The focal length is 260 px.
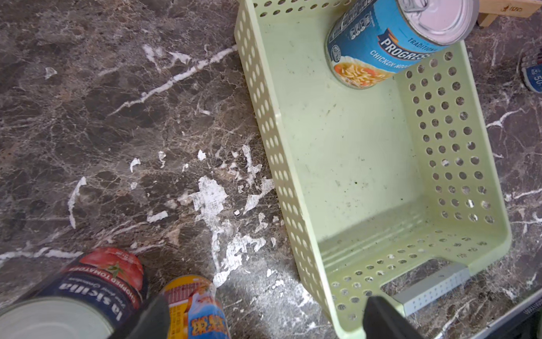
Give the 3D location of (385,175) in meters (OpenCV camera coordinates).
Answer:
(0.138, 0.006, 0.319)

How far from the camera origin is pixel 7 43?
213 millimetres

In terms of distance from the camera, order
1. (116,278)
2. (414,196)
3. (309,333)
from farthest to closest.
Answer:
(414,196) > (309,333) > (116,278)

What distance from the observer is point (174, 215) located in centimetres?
25.0

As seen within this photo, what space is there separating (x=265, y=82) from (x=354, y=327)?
19.3 centimetres

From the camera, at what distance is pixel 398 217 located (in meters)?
0.323

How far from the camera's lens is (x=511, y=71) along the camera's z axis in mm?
399

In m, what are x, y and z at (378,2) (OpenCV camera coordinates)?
(0.088, -0.128, 0.211)

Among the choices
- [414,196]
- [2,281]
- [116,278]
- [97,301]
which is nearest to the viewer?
[97,301]

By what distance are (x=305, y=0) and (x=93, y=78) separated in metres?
0.213

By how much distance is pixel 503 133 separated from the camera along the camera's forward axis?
389 millimetres

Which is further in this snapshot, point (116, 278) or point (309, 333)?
point (309, 333)

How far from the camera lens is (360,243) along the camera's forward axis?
1.003 ft

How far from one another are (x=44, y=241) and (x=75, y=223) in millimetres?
26

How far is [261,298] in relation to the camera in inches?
10.71

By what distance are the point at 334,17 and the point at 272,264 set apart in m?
0.275

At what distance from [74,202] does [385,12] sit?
11.91 inches

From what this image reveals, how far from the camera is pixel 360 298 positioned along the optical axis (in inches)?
9.40

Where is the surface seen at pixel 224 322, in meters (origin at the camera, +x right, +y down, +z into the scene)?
(-0.032, 0.099, 0.183)

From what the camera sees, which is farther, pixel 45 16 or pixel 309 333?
pixel 309 333

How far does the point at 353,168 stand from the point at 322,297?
0.474 feet

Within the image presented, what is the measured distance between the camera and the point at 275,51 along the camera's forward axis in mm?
283
